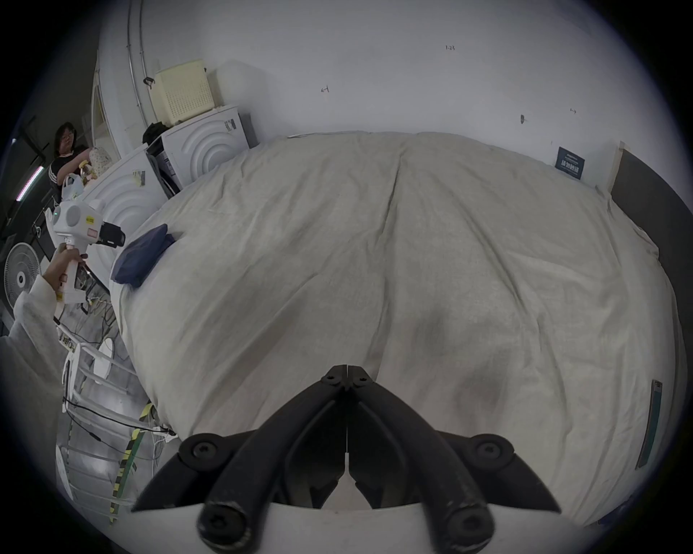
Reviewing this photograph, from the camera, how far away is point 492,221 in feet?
0.869

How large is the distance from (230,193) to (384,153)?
1.470 feet

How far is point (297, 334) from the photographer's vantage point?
0.643 ft

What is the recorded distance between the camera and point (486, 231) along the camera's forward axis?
0.252 m

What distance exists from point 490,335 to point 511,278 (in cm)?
8.9

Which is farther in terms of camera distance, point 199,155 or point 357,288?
point 199,155

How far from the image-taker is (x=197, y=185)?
671mm

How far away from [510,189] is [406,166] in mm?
249

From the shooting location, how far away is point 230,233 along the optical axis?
340 mm

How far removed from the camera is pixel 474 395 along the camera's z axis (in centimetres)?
13.5

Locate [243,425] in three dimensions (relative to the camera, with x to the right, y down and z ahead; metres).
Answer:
(-0.095, 0.136, 0.141)

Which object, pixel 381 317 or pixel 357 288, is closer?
pixel 381 317

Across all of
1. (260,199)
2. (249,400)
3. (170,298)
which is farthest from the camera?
(260,199)

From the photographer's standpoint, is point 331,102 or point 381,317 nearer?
point 381,317

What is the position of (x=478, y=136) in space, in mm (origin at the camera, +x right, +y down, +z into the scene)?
(603, -644, 667)

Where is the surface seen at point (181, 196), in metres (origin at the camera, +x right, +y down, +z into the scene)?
(-0.690, -0.339, 0.634)

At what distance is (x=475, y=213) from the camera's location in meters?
0.281

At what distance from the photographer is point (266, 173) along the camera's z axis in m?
0.534

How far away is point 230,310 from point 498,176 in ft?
2.032

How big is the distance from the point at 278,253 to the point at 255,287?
61 mm

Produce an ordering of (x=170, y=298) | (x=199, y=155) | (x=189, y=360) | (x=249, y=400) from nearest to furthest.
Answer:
(x=249, y=400) → (x=189, y=360) → (x=170, y=298) → (x=199, y=155)

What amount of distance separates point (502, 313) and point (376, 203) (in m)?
0.245

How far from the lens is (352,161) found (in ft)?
1.559
